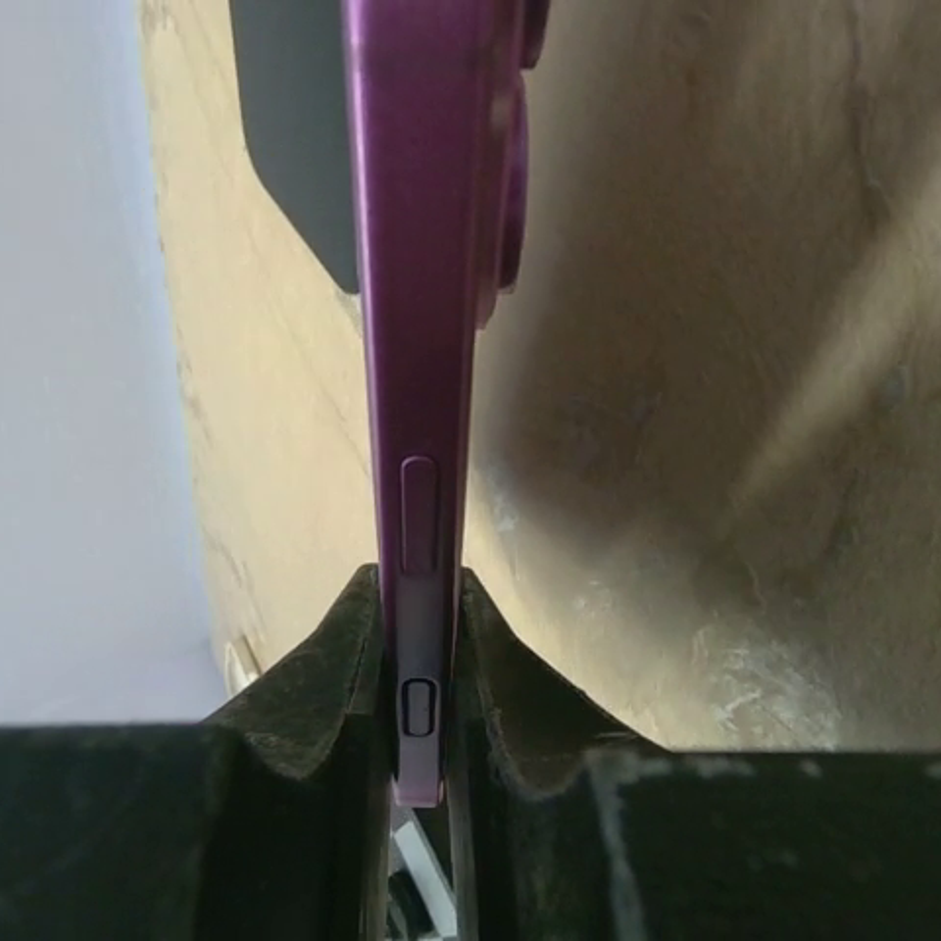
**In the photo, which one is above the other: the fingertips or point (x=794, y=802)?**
The fingertips.

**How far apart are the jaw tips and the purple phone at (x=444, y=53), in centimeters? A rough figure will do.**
11 cm.

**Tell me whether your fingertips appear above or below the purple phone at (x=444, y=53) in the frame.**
Below.

